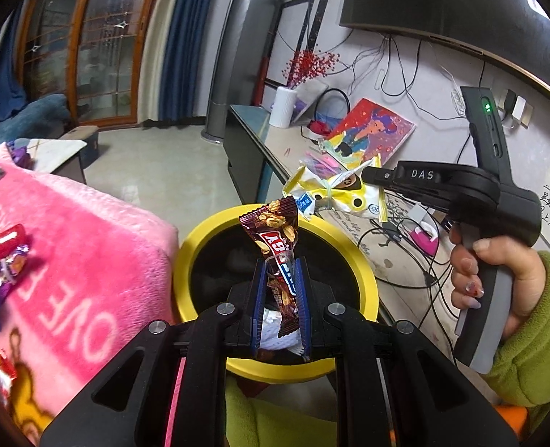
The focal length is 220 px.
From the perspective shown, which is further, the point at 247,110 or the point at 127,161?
the point at 127,161

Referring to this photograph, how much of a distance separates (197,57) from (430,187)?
2.066m

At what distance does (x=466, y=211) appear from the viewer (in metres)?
0.116

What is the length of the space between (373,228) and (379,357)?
52.3 centimetres

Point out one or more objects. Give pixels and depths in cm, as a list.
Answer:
- brown peanut candy-bar wrapper (275, 233): 12.2 cm
- yellow-rimmed black bin (365, 273): 30.3 cm

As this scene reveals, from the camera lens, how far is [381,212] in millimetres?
206

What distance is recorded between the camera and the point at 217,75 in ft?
4.673

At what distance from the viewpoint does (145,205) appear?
1020 millimetres

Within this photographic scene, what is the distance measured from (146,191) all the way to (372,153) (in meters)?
1.146

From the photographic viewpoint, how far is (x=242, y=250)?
37.9cm

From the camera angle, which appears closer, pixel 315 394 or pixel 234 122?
pixel 315 394

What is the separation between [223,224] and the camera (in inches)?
12.94

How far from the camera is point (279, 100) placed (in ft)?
3.011

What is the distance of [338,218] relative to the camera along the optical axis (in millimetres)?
536

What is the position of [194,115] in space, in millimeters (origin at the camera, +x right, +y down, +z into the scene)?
(-784, -1025, 1862)

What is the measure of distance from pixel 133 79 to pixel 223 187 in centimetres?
155.8

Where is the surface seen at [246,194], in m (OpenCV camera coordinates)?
(-0.134, -0.134, 1.032)

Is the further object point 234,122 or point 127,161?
point 127,161
